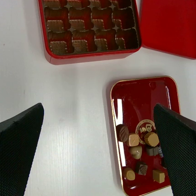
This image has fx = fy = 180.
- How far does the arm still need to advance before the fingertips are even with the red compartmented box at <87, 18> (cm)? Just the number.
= 25.3
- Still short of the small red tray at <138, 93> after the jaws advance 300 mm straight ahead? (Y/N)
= N
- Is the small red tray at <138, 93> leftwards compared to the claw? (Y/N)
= N
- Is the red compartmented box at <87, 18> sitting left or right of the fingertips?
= left
